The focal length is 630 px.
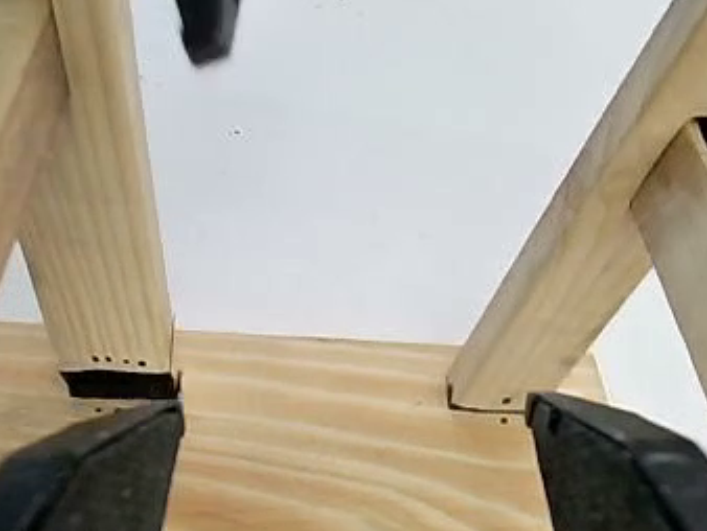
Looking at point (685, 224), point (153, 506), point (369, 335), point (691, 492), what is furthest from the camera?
point (369, 335)

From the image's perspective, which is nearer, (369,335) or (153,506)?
(153,506)

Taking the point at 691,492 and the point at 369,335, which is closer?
the point at 691,492

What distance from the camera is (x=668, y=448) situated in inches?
2.73

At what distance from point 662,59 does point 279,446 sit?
0.168m

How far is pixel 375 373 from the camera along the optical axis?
25.4 cm

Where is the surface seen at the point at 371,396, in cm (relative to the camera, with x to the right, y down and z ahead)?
(0.7, 5.2, 24.7)

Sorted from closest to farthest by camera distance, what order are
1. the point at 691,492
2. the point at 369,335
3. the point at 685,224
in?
the point at 691,492, the point at 685,224, the point at 369,335

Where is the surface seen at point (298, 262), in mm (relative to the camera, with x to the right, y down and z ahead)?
(-26, -1, 295)

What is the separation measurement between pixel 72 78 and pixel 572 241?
0.440 feet

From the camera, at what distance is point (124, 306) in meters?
0.202

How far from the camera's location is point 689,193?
0.499 feet

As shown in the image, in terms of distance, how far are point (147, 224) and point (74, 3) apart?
0.202 ft

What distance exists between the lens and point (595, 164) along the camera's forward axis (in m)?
0.173

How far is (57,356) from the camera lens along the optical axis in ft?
0.710

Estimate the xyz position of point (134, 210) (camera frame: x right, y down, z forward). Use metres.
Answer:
(-0.058, -0.014, 0.175)

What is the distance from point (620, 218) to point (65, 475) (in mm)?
158

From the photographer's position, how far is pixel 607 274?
7.63 inches

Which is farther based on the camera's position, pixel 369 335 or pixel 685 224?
pixel 369 335

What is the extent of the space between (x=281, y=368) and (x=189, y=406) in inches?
1.50

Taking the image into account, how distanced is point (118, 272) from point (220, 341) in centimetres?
7.1

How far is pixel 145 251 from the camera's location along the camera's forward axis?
0.186m

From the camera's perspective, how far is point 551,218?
0.631 ft
